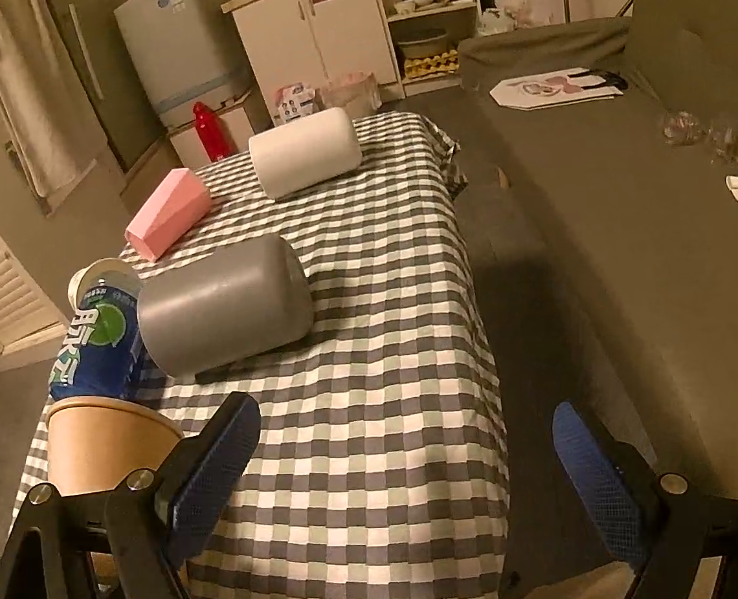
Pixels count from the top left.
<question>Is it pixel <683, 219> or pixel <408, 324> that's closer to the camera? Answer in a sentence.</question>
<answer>Pixel <408, 324> sits closer.</answer>
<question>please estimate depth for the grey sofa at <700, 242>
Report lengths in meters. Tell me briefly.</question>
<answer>Estimated at 0.439 m.</answer>
